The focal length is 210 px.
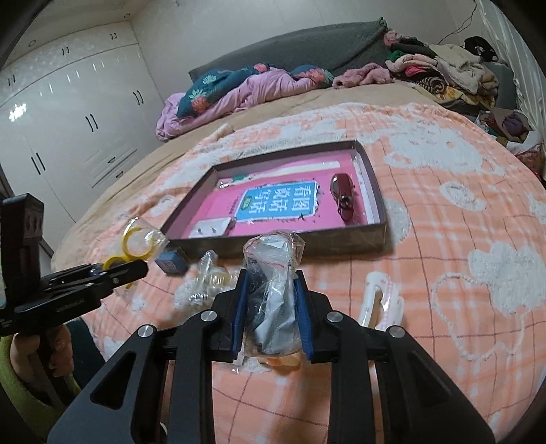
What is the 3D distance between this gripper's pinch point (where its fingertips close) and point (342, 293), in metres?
0.089

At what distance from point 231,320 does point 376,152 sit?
1.296ft

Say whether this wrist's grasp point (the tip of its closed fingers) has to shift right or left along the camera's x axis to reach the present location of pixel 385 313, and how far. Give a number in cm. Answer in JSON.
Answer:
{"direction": "right", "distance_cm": 8.4}

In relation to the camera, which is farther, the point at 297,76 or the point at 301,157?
the point at 297,76

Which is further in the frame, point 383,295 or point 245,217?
point 245,217

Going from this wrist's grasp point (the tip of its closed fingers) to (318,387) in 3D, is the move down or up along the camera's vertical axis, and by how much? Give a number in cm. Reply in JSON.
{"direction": "down", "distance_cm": 9.1}

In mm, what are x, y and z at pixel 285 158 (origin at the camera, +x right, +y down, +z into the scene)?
(27, -128, 390)

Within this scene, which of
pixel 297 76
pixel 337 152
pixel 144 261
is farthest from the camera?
pixel 297 76

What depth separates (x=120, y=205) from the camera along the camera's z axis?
0.655m

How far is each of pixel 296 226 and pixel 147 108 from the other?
9.688 feet

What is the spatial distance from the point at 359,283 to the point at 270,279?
4.40 inches

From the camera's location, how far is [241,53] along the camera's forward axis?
161.7 centimetres

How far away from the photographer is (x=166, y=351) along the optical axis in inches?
2.35

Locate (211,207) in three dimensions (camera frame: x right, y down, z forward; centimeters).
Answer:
(-10.6, -3.0, 36.3)

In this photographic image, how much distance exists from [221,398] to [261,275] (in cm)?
13.3

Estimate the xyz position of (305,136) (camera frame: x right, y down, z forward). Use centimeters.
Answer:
(8.9, -22.8, 50.5)

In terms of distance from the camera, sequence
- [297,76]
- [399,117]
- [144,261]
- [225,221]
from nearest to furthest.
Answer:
[144,261] < [225,221] < [399,117] < [297,76]

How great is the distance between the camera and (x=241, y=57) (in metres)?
1.633

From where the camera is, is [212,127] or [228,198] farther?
[212,127]

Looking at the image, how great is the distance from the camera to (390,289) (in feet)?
0.470

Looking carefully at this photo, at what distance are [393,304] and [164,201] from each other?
50.4cm

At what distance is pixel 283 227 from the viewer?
0.883 feet

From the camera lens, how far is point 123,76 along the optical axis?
1.656 meters

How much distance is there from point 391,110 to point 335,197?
1.645 ft

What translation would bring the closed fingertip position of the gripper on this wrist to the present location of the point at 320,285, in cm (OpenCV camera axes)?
(4.8, 2.3, 6.8)

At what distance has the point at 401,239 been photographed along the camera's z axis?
0.636 ft

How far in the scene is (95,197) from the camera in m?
1.646
